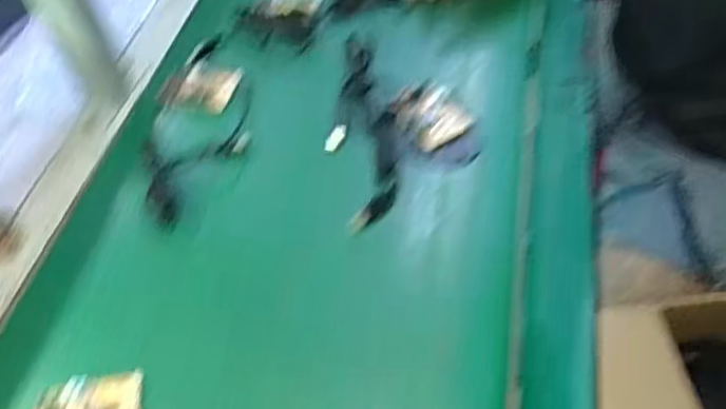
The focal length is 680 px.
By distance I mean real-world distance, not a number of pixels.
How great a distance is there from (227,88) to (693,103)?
1.764 ft

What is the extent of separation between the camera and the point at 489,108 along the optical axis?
2.186 ft

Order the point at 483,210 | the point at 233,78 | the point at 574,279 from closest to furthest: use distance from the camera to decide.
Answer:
the point at 574,279, the point at 483,210, the point at 233,78

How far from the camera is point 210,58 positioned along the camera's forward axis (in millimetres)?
758

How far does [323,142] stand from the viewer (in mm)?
660

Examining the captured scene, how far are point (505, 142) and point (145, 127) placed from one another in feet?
1.184

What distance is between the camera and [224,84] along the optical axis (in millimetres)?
731

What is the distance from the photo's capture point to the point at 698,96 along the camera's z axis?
2.584 feet

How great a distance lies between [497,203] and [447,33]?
0.852 ft

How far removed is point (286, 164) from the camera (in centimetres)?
64.2

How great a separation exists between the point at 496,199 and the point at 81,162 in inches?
16.01

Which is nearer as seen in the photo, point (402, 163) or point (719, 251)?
point (402, 163)

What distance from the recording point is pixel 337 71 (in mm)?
741

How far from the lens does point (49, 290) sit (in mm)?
574

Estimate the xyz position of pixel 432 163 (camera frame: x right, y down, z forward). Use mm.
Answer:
(64, -38, 631)

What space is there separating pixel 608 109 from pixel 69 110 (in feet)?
2.241

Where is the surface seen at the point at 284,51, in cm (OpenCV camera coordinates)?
(-8.9, -17.4, 76.9)

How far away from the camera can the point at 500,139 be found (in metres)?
0.645

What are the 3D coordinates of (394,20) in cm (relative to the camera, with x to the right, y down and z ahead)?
(3.6, -21.4, 79.0)

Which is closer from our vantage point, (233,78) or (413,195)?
(413,195)

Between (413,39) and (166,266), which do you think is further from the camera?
(413,39)

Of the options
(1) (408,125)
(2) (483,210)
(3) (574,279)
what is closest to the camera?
(3) (574,279)

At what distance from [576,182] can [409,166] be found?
0.493 feet
